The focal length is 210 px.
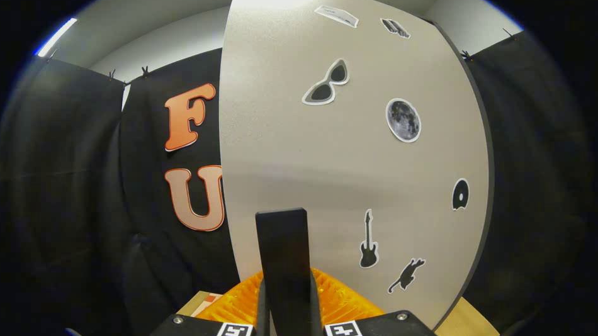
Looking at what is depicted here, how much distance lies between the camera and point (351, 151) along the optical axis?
0.575 ft

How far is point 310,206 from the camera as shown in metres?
0.167

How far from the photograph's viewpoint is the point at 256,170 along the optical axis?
16.3 centimetres

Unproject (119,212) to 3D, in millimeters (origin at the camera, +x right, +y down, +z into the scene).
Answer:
(-855, 223, 687)

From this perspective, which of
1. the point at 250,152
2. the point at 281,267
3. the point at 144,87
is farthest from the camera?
the point at 144,87

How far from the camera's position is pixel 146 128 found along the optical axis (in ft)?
2.620

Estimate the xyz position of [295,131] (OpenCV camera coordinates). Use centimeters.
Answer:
(-0.3, -3.5, 16.9)

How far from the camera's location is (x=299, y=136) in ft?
0.557

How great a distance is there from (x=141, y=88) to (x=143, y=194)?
70.4cm

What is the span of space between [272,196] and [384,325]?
0.431 feet

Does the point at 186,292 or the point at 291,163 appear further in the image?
the point at 186,292

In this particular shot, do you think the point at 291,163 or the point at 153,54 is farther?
the point at 153,54

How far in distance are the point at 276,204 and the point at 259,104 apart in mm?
97

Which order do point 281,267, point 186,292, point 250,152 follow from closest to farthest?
point 281,267 → point 250,152 → point 186,292

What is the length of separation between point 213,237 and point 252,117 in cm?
73.3

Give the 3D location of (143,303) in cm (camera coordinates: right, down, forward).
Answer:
(-73.3, 71.6, 54.3)

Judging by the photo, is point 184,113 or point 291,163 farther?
point 184,113

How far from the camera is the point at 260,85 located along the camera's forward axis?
6.59 inches

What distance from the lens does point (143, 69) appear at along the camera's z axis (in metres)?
0.867

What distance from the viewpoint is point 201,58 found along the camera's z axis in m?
0.833

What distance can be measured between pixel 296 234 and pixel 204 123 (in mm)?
798

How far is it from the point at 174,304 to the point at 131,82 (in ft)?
4.965

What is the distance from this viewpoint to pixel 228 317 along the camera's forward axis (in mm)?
71
